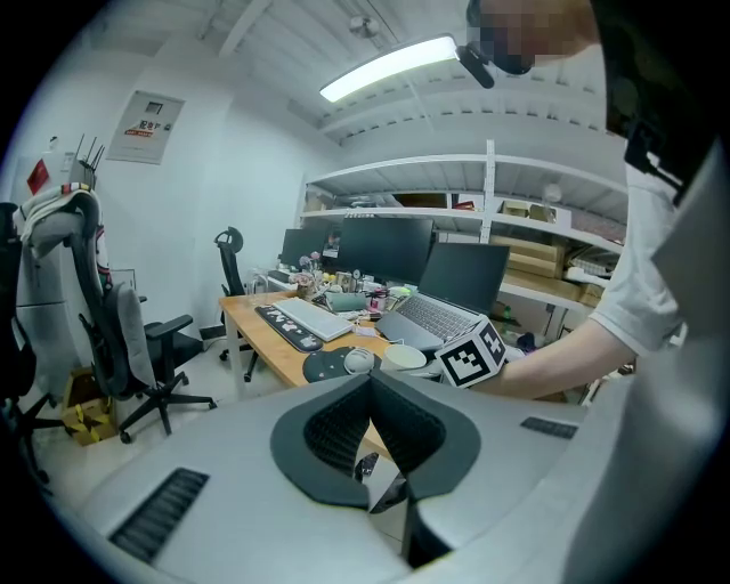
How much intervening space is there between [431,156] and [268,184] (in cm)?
163.6

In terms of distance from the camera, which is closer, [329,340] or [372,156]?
[329,340]

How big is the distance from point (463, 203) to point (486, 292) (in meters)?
0.84

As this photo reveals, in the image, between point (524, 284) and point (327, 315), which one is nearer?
point (327, 315)

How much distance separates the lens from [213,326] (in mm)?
1405

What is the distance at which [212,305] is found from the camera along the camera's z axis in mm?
1346

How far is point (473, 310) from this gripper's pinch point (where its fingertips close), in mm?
516

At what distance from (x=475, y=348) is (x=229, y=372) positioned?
5.674ft

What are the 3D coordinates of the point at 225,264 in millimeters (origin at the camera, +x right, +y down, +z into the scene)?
(-1104, -193, 1100)

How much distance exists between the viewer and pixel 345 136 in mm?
2184

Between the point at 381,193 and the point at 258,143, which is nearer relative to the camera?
the point at 258,143

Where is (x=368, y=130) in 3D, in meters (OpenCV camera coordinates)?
(0.013, -2.333, 1.996)

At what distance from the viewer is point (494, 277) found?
0.47 m

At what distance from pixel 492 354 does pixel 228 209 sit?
2.02 meters

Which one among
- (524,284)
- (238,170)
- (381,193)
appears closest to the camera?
(524,284)

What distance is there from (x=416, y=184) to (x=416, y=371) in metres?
1.83

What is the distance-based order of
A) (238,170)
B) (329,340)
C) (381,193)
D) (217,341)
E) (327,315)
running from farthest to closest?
(381,193)
(217,341)
(238,170)
(327,315)
(329,340)

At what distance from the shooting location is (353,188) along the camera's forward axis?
1975 mm

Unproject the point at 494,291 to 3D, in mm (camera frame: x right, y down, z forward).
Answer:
(390, 8, 462)

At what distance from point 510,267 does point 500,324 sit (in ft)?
1.28

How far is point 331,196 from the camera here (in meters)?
2.27

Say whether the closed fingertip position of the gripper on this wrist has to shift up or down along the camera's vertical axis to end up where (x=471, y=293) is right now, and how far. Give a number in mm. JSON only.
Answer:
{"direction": "up", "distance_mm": 37}

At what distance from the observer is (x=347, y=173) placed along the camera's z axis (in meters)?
1.53

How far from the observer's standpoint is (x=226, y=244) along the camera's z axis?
36.66 inches

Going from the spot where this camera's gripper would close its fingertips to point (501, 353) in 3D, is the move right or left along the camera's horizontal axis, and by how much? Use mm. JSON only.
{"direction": "right", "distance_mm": 184}

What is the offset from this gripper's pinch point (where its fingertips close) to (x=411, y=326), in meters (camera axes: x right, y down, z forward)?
(0.149, 0.084, 0.497)

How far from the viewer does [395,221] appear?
3.141 ft
